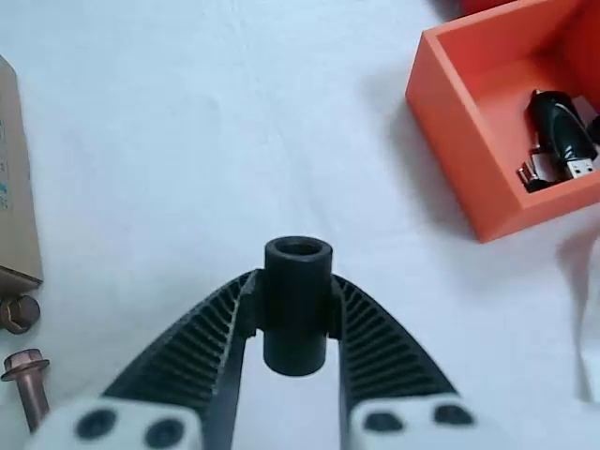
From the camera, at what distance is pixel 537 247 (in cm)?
22.2

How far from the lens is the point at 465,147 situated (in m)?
0.210

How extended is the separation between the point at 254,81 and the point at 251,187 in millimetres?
75

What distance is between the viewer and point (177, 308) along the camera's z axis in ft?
0.724

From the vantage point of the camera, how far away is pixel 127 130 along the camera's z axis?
262 mm

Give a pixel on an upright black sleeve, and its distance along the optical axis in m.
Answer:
(297, 282), 0.122 m

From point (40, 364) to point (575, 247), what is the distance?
276mm

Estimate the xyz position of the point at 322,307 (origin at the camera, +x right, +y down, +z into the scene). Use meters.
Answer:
(0.004, 0.025, 0.127)

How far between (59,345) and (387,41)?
260mm

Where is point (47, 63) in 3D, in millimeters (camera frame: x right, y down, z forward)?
(-177, -110, 286)

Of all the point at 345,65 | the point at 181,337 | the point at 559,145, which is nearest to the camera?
the point at 181,337

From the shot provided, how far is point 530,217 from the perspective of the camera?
0.671ft

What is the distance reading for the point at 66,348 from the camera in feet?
0.712

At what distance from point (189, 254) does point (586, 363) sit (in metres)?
0.205

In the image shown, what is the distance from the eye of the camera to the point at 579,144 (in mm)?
226

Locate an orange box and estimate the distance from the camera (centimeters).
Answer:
(469, 159), 21.0 centimeters

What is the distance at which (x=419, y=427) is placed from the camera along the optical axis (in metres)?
0.073

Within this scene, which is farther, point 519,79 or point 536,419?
point 519,79

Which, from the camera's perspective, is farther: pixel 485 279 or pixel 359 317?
pixel 485 279
